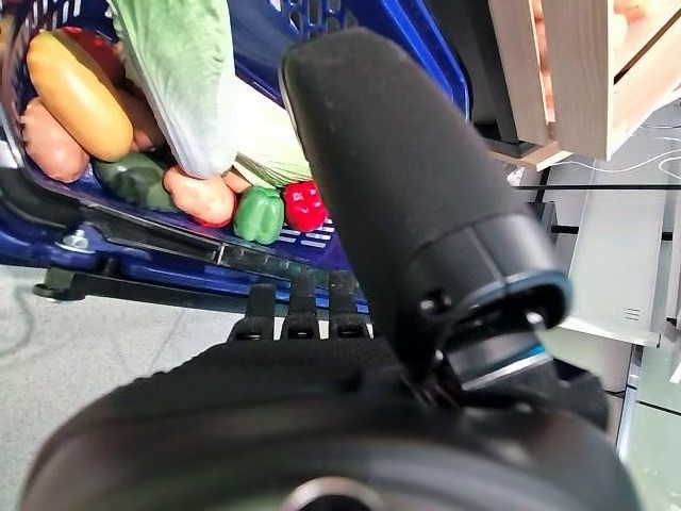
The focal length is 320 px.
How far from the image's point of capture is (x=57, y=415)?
406mm

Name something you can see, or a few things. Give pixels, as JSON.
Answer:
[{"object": "peppers", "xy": [305, 205]}, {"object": "orange-yellow long vegetable", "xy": [79, 89]}]
